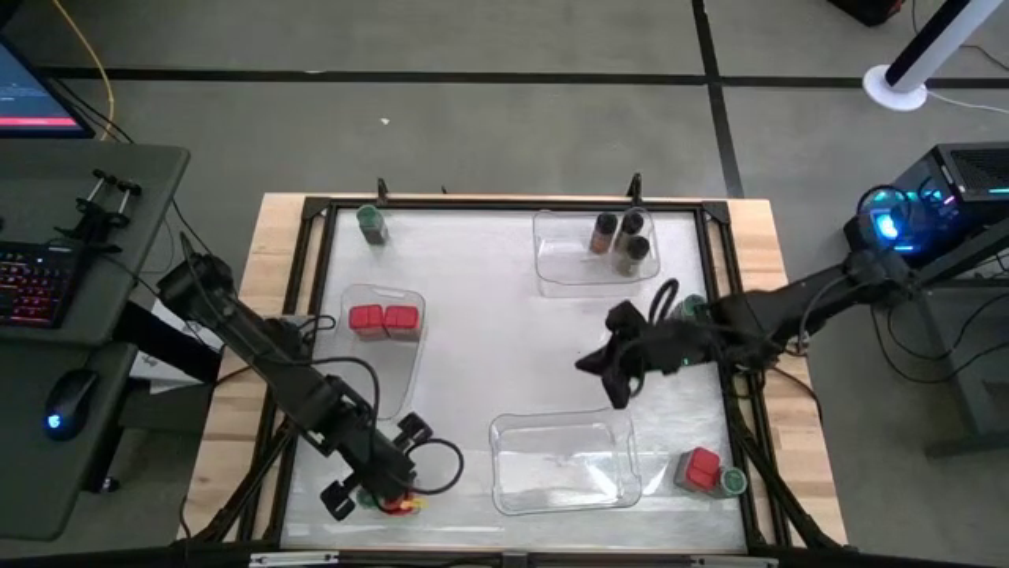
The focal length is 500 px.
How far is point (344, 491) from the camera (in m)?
0.717
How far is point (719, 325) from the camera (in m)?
0.672
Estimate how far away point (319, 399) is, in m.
0.621
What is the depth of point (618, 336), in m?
0.694
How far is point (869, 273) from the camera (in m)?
0.654
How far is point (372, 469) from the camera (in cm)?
61.3
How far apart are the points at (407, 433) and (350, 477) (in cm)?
10.3
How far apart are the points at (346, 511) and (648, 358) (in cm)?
47.8
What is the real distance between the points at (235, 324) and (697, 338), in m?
0.572
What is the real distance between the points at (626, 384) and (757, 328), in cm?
18.2
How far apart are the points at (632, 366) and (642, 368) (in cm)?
1.3
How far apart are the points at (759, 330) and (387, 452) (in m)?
0.494
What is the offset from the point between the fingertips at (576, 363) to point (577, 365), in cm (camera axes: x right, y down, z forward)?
0.2, 0.2, -0.6
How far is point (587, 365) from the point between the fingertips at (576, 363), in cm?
2.5
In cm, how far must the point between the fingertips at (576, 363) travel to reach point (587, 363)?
2.7
